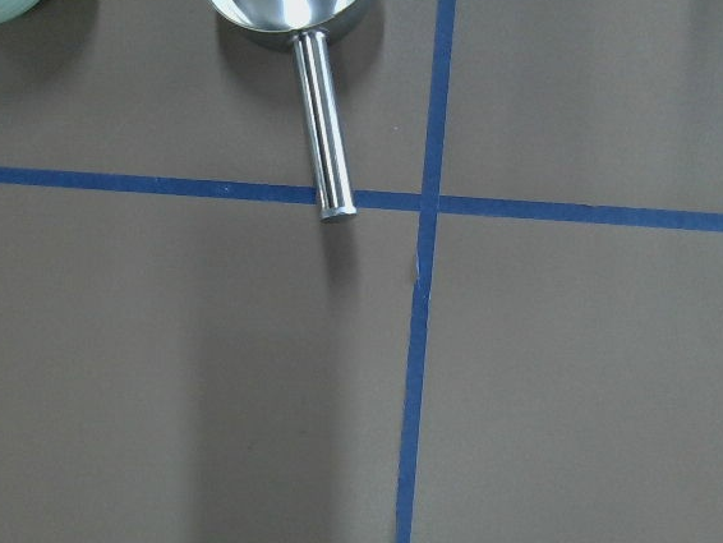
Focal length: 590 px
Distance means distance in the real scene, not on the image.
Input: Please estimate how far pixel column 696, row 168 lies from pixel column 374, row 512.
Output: 26.4 cm
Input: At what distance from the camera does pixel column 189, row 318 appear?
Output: 34.8 cm
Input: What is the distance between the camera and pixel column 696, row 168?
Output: 32.5 cm
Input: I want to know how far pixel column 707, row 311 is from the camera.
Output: 32.7 cm
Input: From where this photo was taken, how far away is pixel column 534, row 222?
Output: 33.2 cm
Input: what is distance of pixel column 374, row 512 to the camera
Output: 34.3 cm
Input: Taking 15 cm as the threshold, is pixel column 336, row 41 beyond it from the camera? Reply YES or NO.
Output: YES
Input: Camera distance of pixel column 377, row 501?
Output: 34.2 cm
